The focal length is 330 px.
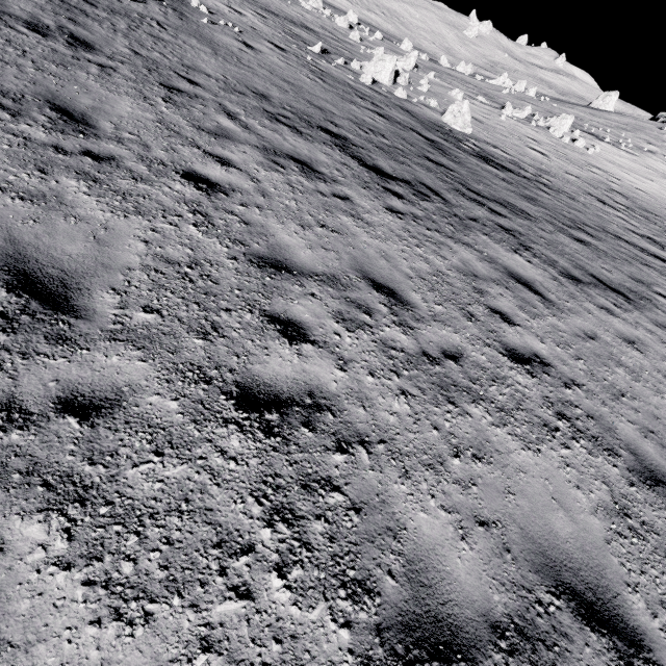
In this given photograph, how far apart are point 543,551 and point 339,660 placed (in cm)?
219

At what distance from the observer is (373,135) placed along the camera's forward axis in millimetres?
11102

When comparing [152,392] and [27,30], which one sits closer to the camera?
[152,392]

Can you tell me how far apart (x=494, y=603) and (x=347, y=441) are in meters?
1.70

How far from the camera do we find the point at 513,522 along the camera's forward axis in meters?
3.22

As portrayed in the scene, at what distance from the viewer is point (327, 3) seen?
1992 inches

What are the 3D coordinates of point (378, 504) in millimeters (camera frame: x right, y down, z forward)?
(390, 1475, 2869)

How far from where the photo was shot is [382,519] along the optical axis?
2.79 meters

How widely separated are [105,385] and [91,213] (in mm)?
2471

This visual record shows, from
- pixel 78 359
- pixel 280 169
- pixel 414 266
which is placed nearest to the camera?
pixel 78 359

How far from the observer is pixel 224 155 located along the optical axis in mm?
6258

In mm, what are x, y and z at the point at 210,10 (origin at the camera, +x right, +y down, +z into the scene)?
(-5703, -15022, 15531)

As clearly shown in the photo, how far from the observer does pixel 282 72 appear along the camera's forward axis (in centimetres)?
1255

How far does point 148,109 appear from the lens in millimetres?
6426

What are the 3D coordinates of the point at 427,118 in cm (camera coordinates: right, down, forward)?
(483, -1101, 1706)

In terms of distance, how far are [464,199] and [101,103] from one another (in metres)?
9.03

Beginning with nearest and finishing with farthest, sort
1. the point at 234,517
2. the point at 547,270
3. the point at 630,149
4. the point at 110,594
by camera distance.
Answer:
the point at 110,594 → the point at 234,517 → the point at 547,270 → the point at 630,149

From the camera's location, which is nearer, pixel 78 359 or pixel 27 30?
pixel 78 359

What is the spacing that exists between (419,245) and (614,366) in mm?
4259

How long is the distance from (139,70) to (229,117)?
231 cm

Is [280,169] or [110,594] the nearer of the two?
[110,594]

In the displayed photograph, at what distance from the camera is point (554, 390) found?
4.96 metres

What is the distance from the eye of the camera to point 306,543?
8.13 feet
